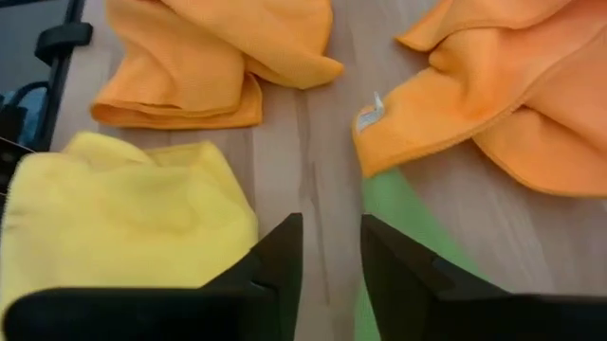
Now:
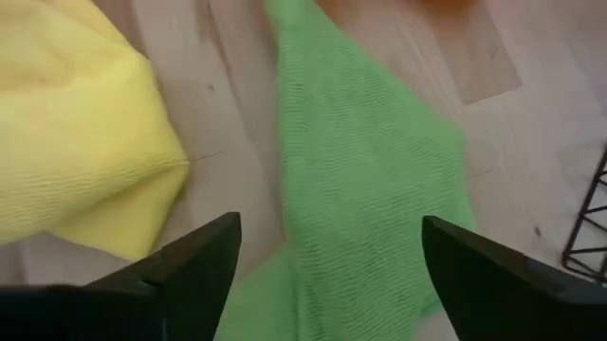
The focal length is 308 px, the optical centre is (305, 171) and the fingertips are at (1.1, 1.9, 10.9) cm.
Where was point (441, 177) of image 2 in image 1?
out of view
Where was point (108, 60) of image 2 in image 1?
[226, 220]
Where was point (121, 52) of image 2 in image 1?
[238, 215]
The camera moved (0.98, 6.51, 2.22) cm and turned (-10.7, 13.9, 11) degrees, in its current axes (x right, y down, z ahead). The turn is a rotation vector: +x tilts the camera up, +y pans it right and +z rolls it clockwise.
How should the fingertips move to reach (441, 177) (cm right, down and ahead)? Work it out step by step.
In image 1: out of view, so can't triangulate
Depth ≈ 14.9 cm
Right of the camera = (x - centre x) × depth / focal length = (441 - 305) × 14.9 / 308 = 6.6 cm
Down from the camera = (y - centre y) × depth / focal length = (177 - 171) × 14.9 / 308 = 0.3 cm
From the fingertips = (right, down, depth) - fingertips = (6.6, 0.3, 14.9) - (1.1, 1.9, 10.9) = (5.5, -1.6, 4.0) cm
Between the fingers? no
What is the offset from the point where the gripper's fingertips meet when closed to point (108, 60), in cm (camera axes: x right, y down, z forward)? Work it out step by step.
In image 1: (226, 220)
Lens distortion: small
With the camera's turn undone = (226, 220) rotated by (10.7, -13.9, -11) degrees = (148, 187)
Shift in y = 187 - 60 = 127 px
Pixels from centre = 187 - 171 = 16 px
Depth = (focal length × move down - pixels from centre × move ahead) / shift = (308 × 6.51 - 16 × 2.22) / 127 = (2005.08 - 35.52) / 127 = 1969.56 / 127 = 15.5 cm
Right of the camera = (x - centre x) × depth / focal length = (108 - 305) × 15.5 / 308 = -9.9 cm
Down from the camera = (y - centre y) × depth / focal length = (60 - 171) × 15.5 / 308 = -5.6 cm
From the fingertips = (right, down, depth) - fingertips = (-9.9, -5.6, 15.5) - (1.1, 1.9, 10.9) = (-11.0, -7.5, 4.6) cm
Between the fingers? no
